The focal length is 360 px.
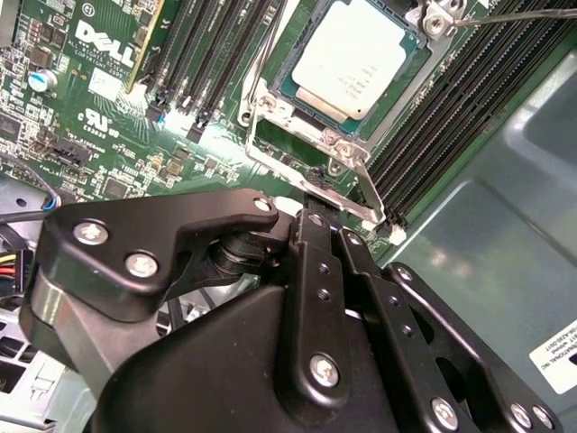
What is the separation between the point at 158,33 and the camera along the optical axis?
0.141 meters

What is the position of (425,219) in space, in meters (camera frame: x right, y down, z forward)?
(0.083, 0.004, 0.213)

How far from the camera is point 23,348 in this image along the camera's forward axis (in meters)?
0.192

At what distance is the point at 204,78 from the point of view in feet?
0.554

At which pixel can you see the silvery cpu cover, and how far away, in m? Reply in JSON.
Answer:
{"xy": [273, 106], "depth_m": 0.173}

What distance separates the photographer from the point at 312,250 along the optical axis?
4.11 inches

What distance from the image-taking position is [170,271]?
0.245ft

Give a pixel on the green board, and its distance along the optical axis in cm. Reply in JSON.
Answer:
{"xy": [117, 136], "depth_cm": 18.5}

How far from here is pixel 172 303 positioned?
18.4 cm

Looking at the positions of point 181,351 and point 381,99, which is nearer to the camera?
point 181,351

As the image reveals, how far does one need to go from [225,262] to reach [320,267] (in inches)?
1.22

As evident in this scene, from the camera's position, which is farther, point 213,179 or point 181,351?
point 213,179

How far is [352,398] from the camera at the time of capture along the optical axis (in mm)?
70

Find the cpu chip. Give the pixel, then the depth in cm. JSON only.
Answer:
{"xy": [354, 55], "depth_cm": 16.2}

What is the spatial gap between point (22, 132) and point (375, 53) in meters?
0.180

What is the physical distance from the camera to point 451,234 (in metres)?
0.193

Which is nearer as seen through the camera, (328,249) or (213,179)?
(328,249)

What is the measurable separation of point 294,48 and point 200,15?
0.142 ft

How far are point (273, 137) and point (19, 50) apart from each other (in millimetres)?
123

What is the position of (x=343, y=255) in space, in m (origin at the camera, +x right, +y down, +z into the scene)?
(0.019, 0.014, 0.120)

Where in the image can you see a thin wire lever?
[297, 176]
